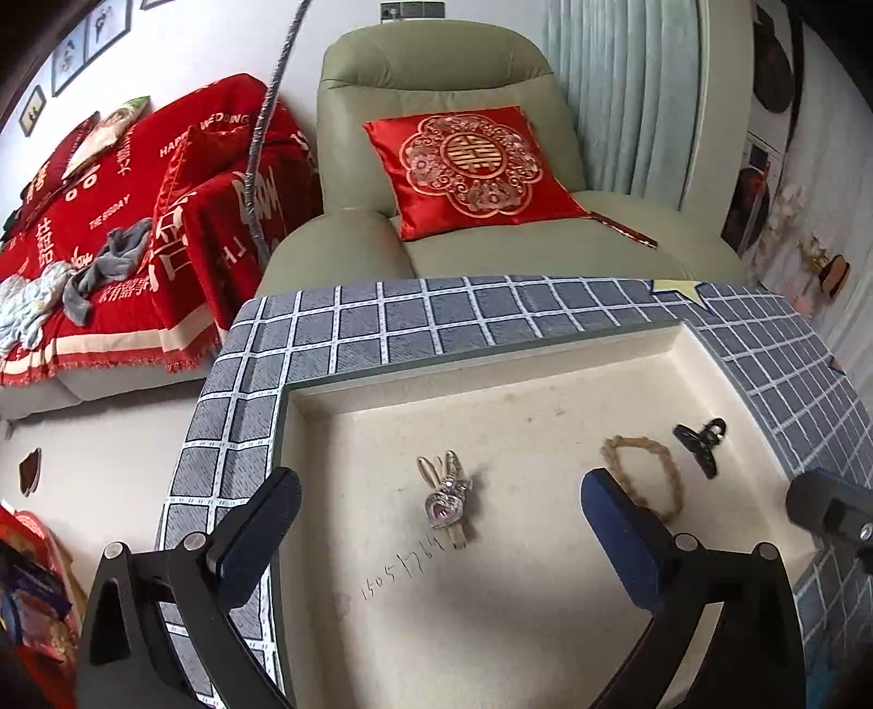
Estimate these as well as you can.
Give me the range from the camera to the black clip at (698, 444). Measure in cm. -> 16.1 cm
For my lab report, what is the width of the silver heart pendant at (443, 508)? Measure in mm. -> 19 mm
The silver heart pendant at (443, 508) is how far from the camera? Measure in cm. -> 15.6 cm
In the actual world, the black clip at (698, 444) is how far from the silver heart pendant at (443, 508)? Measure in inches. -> 6.3 in
